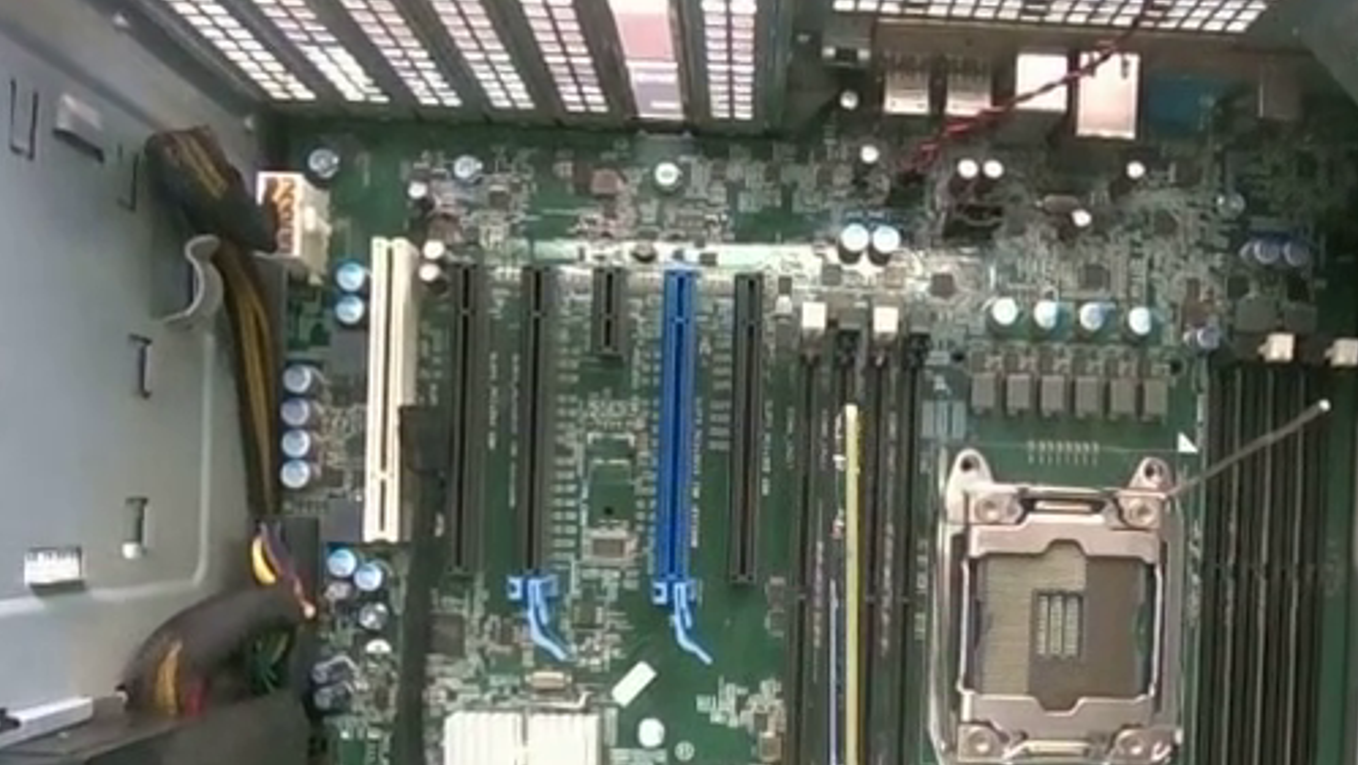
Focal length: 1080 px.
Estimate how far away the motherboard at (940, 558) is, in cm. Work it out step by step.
True size ~ 30.5 cm
Opposite edges: (324, 588), (1346, 539)
Apparent size = sqrt((1346 - 324)**2 + (588 - 539)**2) = 1023 px
Depth = focal length * true size / apparent size = 1080 * 30.5 / 1023 = 32.2 cm
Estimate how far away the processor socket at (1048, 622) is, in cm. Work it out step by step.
True size ~ 7.5 cm
Opposite edges: (934, 622), (1179, 622)
Apparent size = 1179 - 934 = 245 px
Depth = focal length * true size / apparent size = 1080 * 7.5 / 245 = 33.1 cm
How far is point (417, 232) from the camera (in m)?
0.313
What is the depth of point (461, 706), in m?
0.316
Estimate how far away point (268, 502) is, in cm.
30.8
